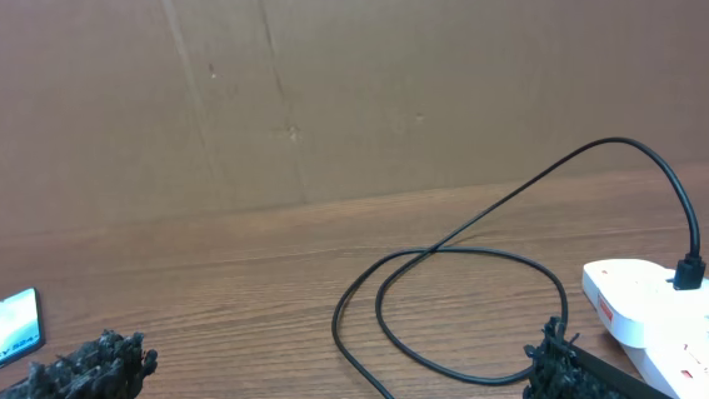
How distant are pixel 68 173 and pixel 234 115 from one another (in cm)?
34.0

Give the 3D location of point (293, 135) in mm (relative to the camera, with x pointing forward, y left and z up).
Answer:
(624, 95, 98)

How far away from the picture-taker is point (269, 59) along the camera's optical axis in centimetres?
58.3

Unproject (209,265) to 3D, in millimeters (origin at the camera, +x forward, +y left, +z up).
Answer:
(529, 192, -88)

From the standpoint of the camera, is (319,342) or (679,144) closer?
(319,342)

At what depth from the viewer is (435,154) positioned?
0.611m

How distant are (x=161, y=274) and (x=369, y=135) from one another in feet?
1.149

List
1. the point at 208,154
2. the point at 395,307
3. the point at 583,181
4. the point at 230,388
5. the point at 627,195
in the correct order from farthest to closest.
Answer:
1. the point at 208,154
2. the point at 583,181
3. the point at 627,195
4. the point at 395,307
5. the point at 230,388

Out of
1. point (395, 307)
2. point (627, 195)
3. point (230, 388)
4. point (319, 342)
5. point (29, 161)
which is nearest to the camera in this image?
point (230, 388)

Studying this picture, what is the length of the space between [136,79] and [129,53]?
38 millimetres

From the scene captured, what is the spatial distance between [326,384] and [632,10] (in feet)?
1.839

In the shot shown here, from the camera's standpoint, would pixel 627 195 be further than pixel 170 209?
No

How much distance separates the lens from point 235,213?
0.675m

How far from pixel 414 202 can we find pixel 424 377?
12.51 inches

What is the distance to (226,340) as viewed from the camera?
388mm

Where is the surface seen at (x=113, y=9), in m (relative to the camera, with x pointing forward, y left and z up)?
(0.577, 0.351, 0.276)

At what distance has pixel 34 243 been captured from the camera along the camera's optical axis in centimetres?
71.1

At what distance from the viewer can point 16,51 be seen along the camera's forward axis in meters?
0.618

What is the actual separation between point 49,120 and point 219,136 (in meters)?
0.299

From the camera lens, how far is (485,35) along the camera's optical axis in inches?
21.30

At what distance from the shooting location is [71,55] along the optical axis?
611mm

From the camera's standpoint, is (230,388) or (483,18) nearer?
(230,388)

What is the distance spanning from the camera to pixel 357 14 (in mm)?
547
